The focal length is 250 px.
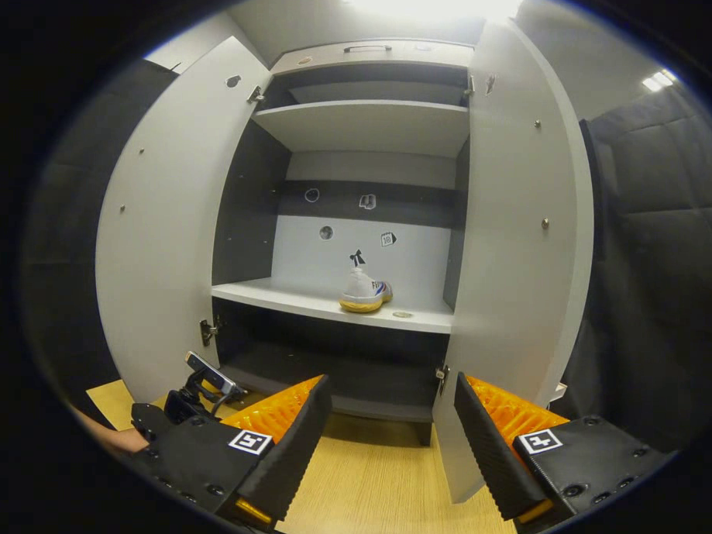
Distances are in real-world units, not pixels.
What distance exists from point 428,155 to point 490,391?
2.196 feet

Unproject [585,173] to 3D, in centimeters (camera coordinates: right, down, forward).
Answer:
(13.0, -6.6, 8.7)

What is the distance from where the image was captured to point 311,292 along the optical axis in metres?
0.546

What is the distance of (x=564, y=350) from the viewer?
0.097m

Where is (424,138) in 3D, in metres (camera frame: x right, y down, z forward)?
(0.152, -0.354, 0.505)

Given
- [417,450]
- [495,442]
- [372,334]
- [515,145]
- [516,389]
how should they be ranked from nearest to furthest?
[495,442] < [516,389] < [515,145] < [417,450] < [372,334]

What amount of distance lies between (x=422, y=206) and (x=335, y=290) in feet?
1.115

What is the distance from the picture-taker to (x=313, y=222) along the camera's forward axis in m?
0.668

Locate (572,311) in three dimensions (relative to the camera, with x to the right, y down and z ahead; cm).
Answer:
(11.8, 2.7, 9.5)

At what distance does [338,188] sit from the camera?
2.134 feet

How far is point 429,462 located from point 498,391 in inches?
15.90

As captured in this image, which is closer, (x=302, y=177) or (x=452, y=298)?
(x=452, y=298)

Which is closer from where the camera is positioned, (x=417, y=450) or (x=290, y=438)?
(x=290, y=438)

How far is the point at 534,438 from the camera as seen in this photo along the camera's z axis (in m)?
0.049

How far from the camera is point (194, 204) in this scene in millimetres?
356

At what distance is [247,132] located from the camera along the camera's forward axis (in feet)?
1.434

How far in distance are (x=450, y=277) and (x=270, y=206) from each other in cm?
51.1

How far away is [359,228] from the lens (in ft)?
2.132

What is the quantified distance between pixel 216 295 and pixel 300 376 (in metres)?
0.240

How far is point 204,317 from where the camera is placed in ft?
1.324

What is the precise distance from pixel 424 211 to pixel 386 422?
23.55 inches

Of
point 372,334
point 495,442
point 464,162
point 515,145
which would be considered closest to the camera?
point 495,442
